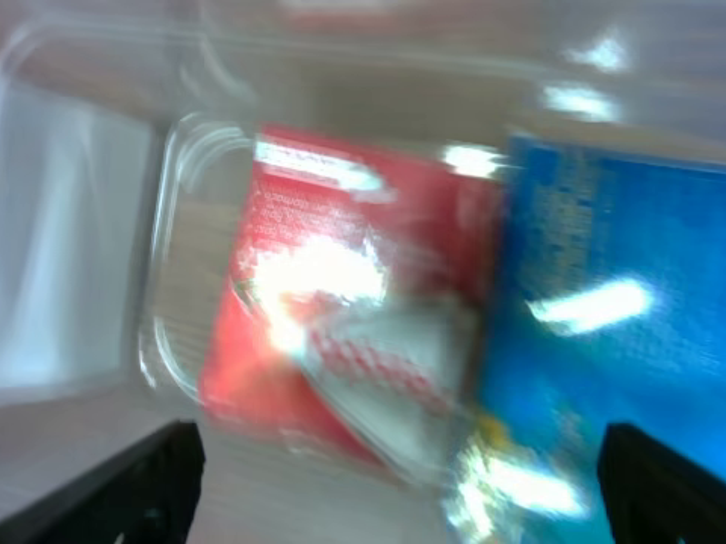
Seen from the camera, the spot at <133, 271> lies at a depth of 0.206 meters.
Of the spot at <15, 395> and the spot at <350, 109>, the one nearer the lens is the spot at <350, 109>.
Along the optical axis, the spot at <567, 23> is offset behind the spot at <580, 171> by 0.028 meters.
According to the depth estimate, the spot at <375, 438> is 0.146 meters from the camera.
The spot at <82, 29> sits 0.207 meters from the camera.
